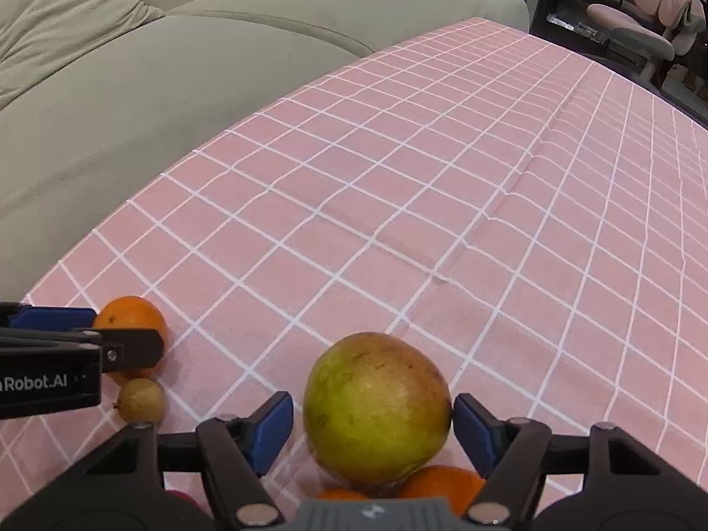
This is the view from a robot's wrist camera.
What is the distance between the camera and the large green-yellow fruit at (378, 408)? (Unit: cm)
12 cm from the camera.
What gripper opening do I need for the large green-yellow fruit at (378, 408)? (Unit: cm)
The large green-yellow fruit at (378, 408): about 5 cm.
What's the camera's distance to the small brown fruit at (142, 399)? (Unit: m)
It's 0.17 m away.
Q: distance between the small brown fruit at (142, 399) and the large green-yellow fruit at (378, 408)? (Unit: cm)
About 13 cm apart.
